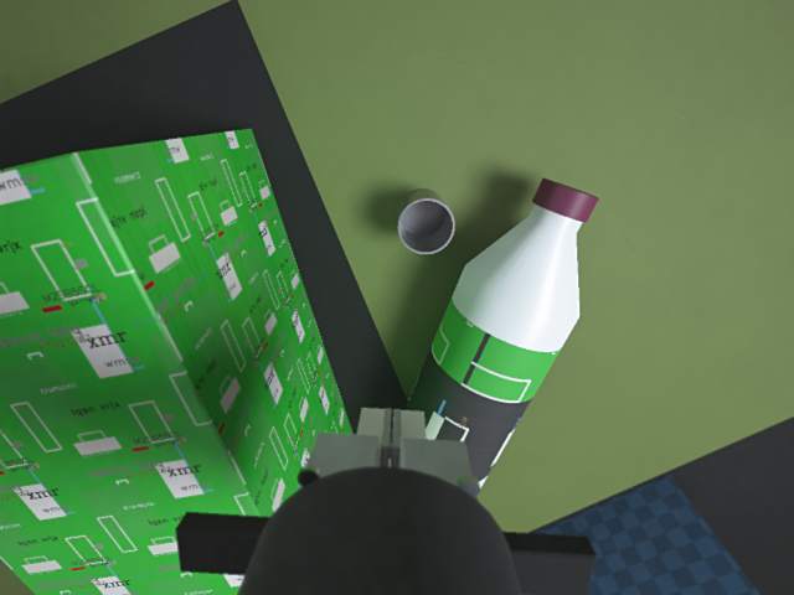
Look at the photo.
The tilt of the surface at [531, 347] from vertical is 83°.
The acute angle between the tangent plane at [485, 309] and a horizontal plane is 44°.
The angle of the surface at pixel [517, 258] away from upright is 38°.
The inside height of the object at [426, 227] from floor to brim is 0.030 m.
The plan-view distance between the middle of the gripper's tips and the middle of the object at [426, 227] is 0.048 m.
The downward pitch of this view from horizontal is 65°.
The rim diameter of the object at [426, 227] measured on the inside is 0.029 m.
